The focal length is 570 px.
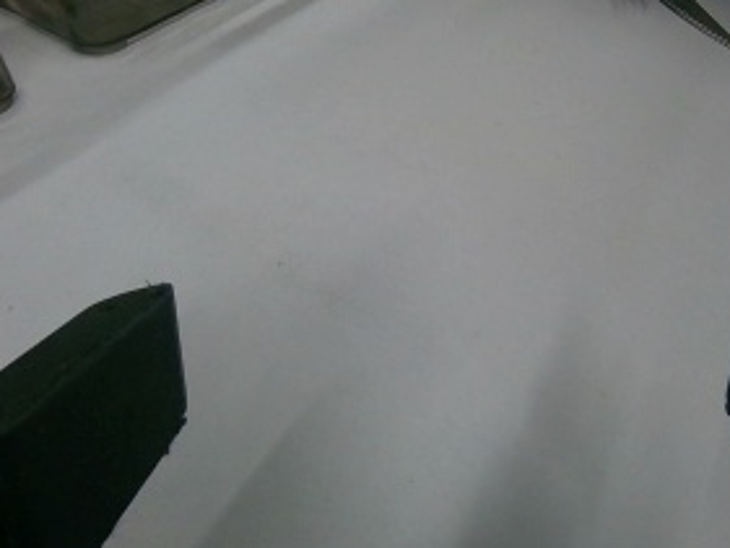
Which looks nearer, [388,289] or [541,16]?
[388,289]

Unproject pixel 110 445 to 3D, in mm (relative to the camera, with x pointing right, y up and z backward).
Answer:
(-29, -20, -68)

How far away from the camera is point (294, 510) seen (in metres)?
0.117

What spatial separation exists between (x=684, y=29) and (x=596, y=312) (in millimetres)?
193

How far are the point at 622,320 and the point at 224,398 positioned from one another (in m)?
0.107

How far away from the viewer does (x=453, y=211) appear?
173 millimetres

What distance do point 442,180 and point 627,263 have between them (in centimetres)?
6.3

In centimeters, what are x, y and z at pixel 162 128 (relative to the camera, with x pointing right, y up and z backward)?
(-6.4, 4.6, -18.3)

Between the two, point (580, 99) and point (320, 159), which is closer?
point (320, 159)

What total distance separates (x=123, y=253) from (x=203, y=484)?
0.218 ft

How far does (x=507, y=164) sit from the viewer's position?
7.43 inches

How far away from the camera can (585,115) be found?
0.211 meters

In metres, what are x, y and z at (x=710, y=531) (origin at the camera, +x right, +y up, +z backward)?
(0.077, -0.057, -0.120)

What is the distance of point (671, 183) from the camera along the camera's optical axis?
191mm

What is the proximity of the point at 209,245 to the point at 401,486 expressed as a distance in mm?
81

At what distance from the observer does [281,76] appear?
0.206 metres

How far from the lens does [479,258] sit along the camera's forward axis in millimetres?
162

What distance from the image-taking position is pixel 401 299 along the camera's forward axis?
151 mm

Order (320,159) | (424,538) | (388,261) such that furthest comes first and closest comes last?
(320,159)
(388,261)
(424,538)

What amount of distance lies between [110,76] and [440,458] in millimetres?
166

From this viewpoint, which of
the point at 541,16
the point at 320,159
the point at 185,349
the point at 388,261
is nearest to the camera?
the point at 185,349

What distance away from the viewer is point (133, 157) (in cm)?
17.4

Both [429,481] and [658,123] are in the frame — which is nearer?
[429,481]
